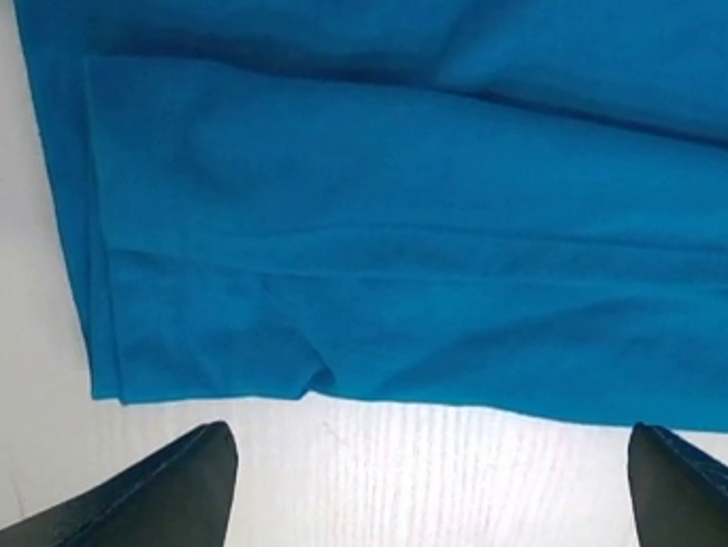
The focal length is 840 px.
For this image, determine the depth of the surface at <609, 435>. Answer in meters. 0.281 meters
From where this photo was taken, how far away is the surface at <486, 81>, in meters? 0.221 meters
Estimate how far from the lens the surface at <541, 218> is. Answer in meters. 0.234 meters
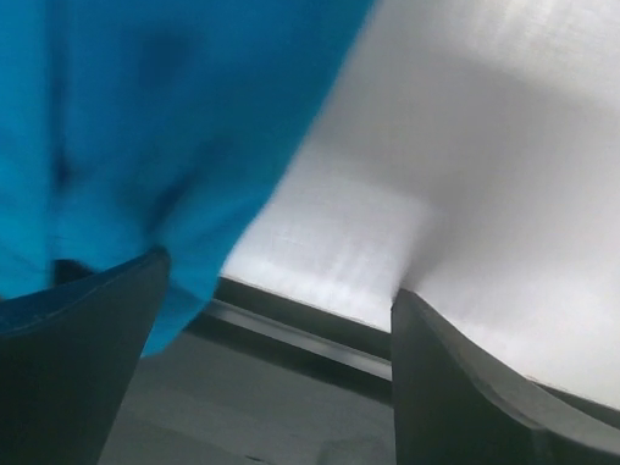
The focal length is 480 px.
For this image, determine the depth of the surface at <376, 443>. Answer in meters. 0.207 meters
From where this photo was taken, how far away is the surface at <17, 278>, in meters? 0.164 meters
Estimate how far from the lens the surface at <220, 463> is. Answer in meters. 0.230 meters
